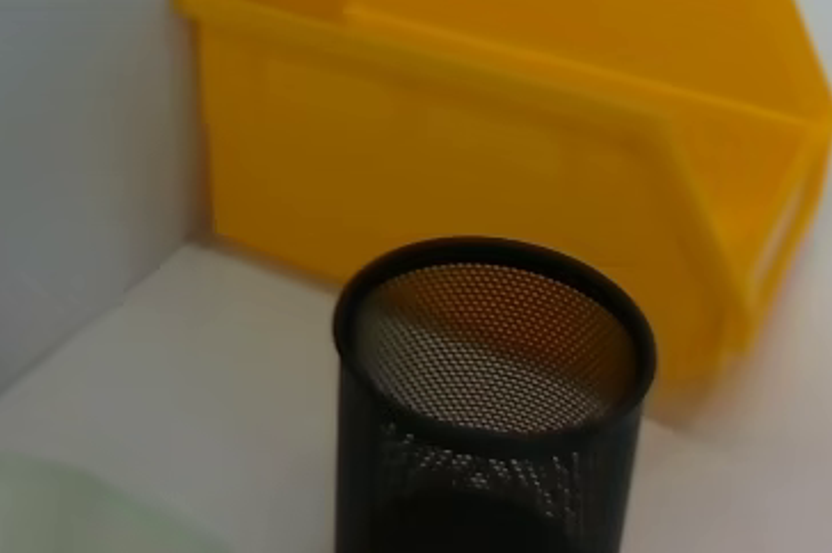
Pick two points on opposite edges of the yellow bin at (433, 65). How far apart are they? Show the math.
True size ~ 25.2 cm
Edges: (186, 13), (819, 196)
Size in pixels = sqrt((819 - 186)**2 + (196 - 13)**2) = 659 px
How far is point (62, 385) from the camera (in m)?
0.504
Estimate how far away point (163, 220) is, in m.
0.560
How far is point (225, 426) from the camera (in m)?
0.485
